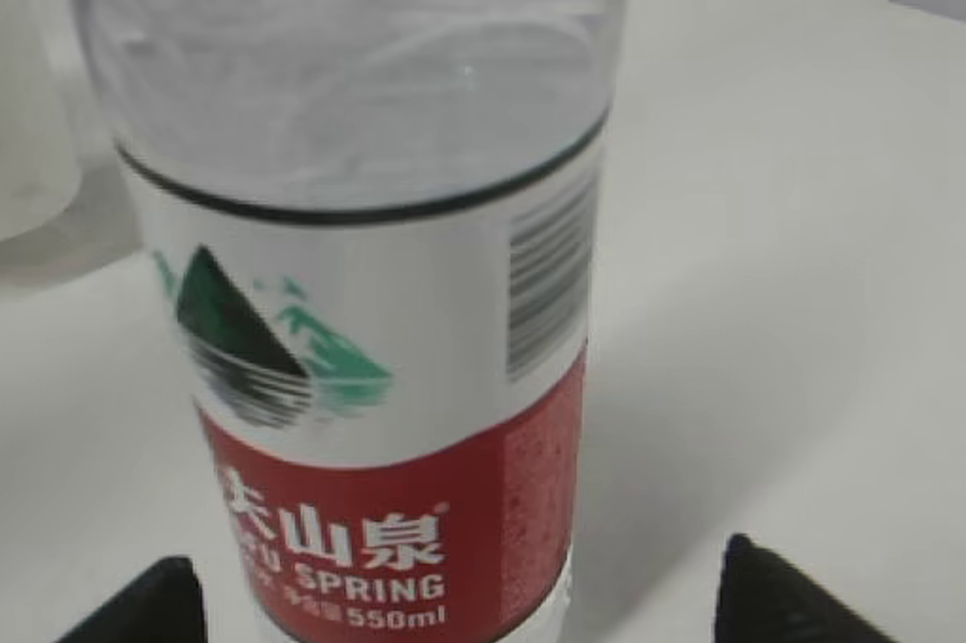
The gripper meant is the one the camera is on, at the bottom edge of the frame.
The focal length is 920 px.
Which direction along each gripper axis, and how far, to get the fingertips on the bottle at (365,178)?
10mm to the left, then 56mm up, then 1mm back
